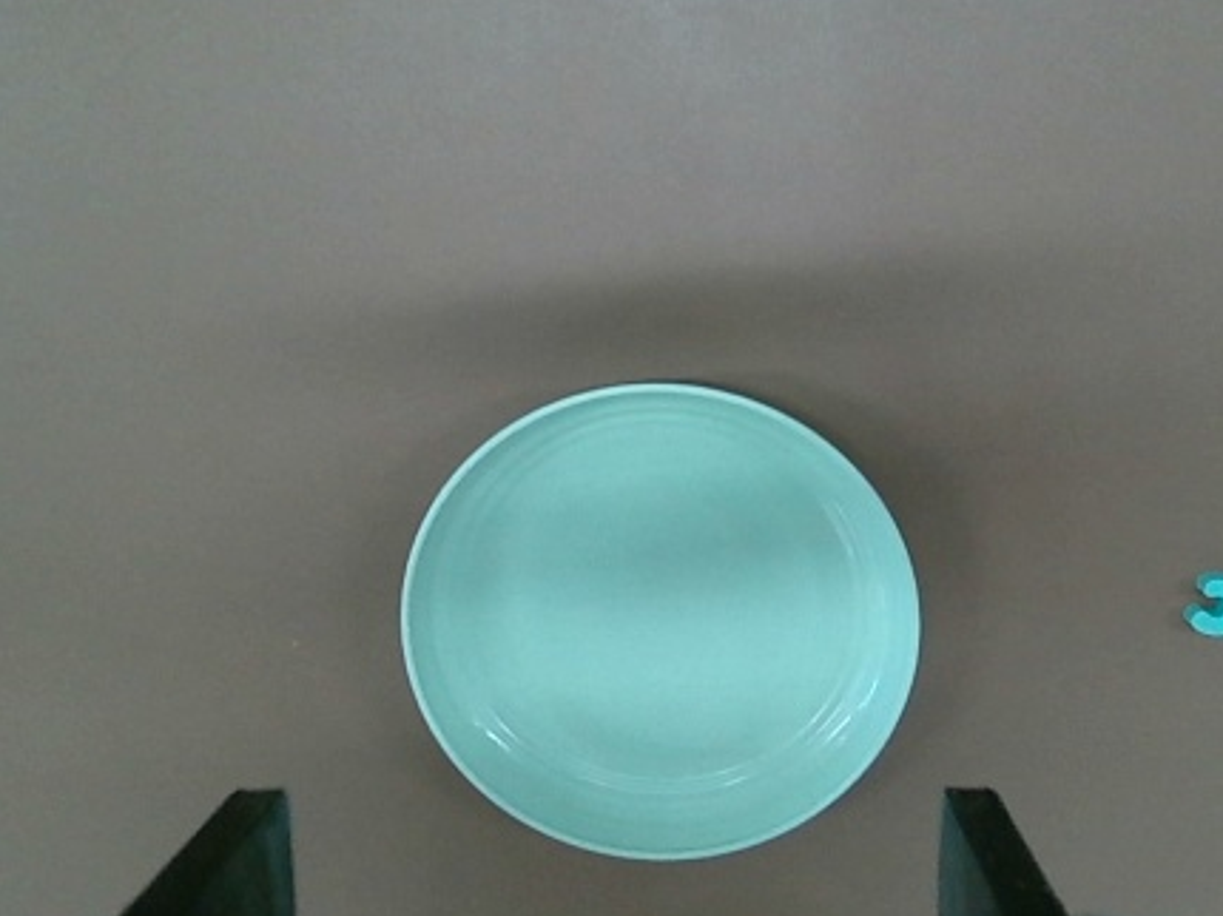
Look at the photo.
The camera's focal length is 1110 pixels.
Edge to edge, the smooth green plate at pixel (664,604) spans 7.7 in.
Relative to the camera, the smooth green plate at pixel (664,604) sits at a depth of 17.3 in.
